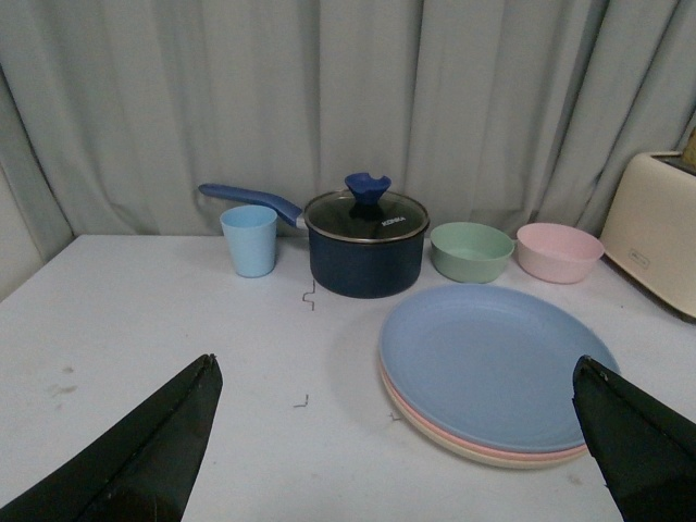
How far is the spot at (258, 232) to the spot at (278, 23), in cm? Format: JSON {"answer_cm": 25.7}
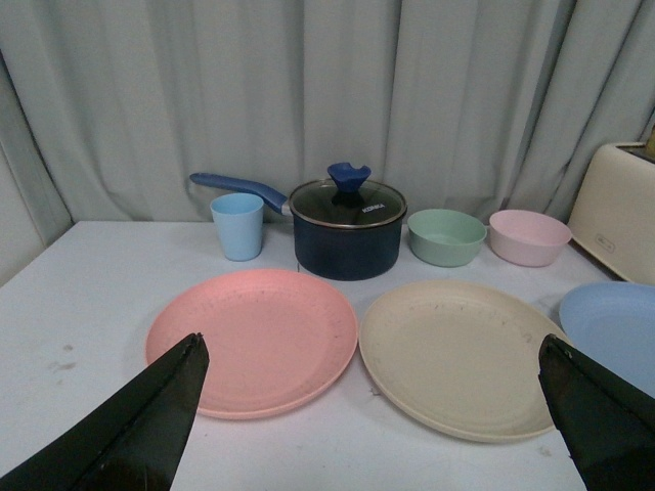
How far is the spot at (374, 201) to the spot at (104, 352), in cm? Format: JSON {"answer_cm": 38.1}
